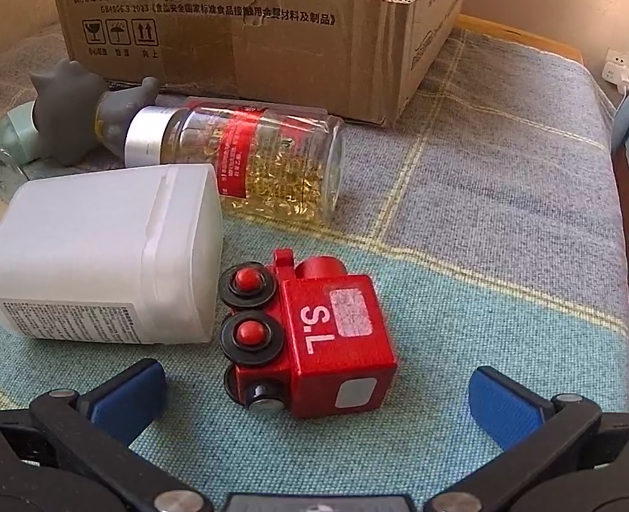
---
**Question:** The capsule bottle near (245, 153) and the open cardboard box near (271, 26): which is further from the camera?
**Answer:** the open cardboard box

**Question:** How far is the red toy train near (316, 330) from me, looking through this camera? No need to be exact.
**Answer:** about 13 cm

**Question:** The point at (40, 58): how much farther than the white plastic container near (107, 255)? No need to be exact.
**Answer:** about 21 cm

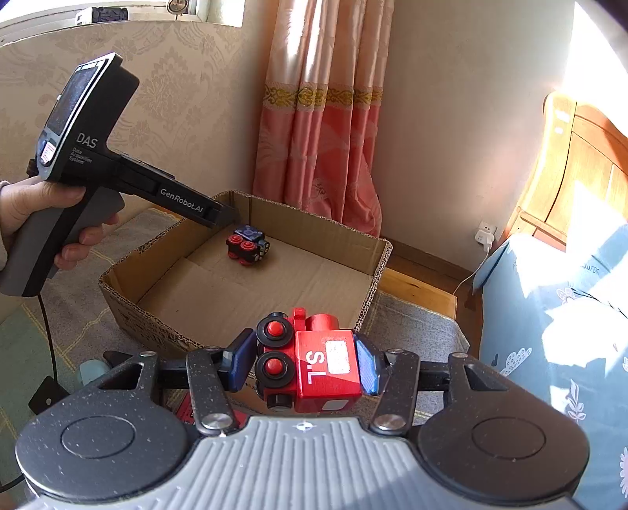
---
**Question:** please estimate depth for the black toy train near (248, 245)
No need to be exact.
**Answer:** about 37 cm

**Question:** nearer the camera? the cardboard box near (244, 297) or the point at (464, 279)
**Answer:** the cardboard box near (244, 297)

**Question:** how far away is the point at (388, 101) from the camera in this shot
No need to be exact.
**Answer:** about 103 cm

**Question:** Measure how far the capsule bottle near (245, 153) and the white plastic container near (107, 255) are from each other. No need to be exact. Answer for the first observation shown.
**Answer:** about 7 cm

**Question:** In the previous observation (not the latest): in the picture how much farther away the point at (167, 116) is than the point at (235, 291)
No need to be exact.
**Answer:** about 5 cm

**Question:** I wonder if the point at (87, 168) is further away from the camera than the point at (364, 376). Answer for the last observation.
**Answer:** yes

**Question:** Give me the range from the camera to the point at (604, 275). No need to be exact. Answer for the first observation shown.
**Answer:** about 19 cm

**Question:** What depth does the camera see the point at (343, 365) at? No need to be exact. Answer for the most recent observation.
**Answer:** about 11 cm

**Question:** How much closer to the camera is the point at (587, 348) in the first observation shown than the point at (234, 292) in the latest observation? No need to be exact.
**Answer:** 19 cm

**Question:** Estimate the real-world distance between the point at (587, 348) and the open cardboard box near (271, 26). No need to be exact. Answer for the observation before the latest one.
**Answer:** about 22 cm

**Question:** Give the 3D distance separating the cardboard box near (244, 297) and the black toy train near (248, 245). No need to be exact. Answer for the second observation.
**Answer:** about 7 cm

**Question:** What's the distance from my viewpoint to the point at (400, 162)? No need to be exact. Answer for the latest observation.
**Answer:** about 117 cm

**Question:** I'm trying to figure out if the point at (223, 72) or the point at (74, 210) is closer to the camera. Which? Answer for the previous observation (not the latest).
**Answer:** the point at (74, 210)

